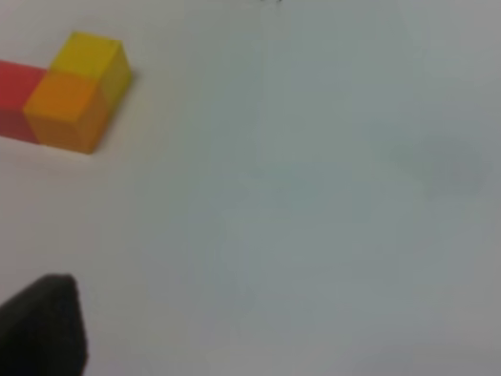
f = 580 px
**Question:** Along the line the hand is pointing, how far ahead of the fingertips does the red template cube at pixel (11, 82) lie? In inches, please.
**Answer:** approx. 12.6 inches

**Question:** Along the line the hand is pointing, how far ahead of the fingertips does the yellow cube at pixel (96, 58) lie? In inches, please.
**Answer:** approx. 13.5 inches

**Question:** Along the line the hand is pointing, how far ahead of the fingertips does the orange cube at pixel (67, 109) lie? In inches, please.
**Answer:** approx. 11.8 inches

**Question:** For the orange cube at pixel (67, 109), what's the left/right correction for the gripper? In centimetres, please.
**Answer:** left 15.4 centimetres

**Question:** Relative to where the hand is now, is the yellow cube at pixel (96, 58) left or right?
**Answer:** left

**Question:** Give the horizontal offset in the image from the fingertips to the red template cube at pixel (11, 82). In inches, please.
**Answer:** left 7.8 inches

